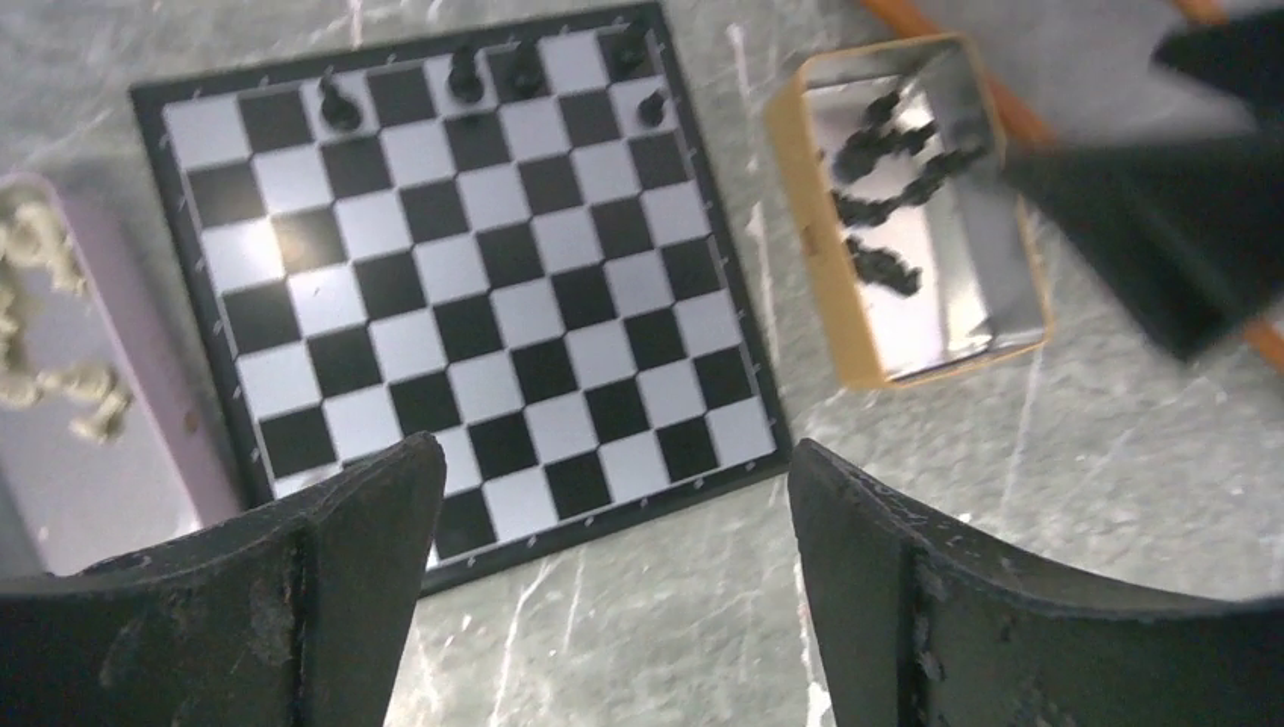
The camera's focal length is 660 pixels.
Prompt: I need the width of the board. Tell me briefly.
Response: That'd be about 27.8 cm.

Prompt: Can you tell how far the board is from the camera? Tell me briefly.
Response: Roughly 34.4 cm from the viewpoint.

